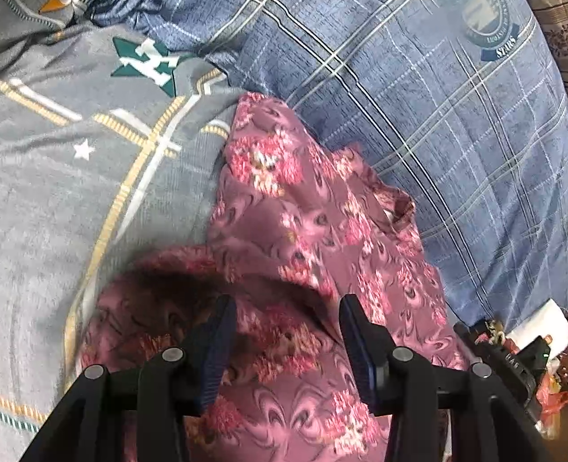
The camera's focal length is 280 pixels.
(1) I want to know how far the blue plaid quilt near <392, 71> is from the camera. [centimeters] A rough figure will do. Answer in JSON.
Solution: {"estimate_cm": 26}
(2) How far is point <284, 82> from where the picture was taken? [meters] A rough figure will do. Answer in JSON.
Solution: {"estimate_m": 0.27}
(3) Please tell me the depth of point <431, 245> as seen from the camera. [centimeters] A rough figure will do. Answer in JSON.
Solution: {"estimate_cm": 41}
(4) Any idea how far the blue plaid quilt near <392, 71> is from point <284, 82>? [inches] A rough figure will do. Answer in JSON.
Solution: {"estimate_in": 5}
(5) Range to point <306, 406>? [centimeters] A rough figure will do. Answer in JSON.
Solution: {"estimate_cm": 15}
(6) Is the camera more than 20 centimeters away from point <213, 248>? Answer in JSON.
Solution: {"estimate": false}
